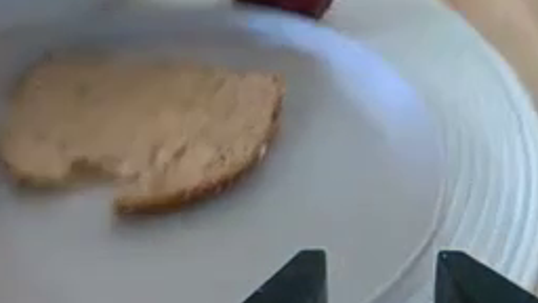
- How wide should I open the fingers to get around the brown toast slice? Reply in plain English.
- The brown toast slice is roughly 10 centimetres across.
